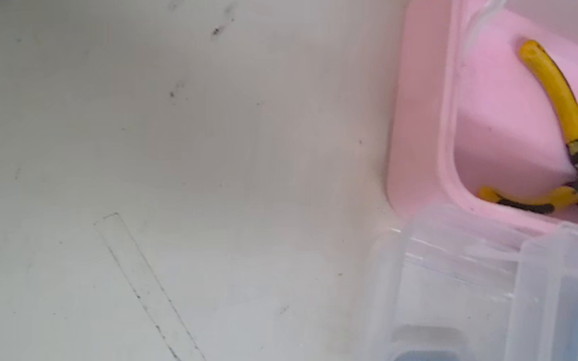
camera range to the spot at (333, 47): 30.1 cm
the spot at (246, 199) → the spot at (333, 47) length: 10.4 cm
sensor-to-spot at (125, 51) distance: 26.2 cm
true distance the spot at (190, 251) to the spot at (125, 51): 10.1 cm
shallower of the spot at (459, 267) and the spot at (190, 251): the spot at (190, 251)
camera depth of the spot at (88, 76): 25.4 cm
